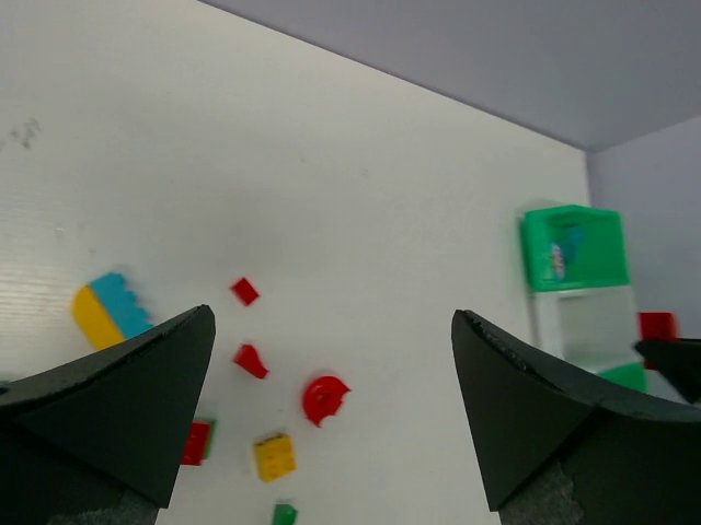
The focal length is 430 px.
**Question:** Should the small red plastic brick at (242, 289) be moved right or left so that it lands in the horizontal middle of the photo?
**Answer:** right

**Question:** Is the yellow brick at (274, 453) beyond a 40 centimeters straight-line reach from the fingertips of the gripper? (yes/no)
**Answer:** No.

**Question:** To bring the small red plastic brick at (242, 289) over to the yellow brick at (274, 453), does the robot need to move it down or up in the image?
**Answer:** down

